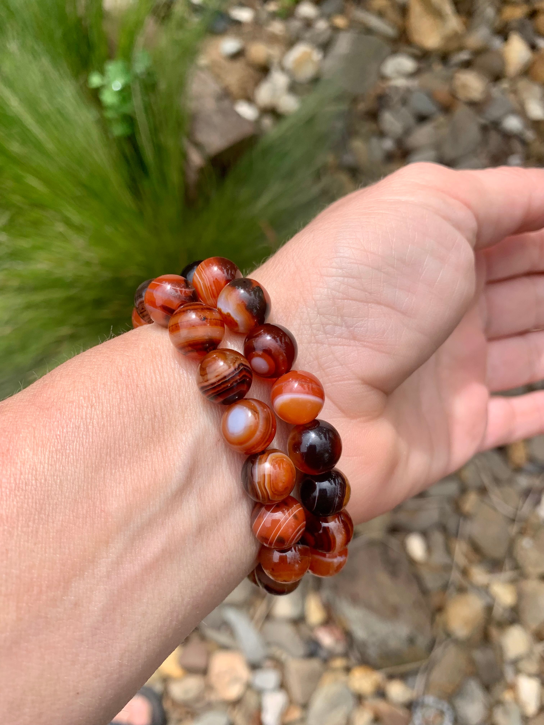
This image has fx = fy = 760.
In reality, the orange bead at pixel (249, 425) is 12 millimetres wide.
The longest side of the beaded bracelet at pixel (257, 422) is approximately 75 millimetres.
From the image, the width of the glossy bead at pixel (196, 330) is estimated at 12 millimetres.
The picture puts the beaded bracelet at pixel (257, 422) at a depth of 163 millimetres.
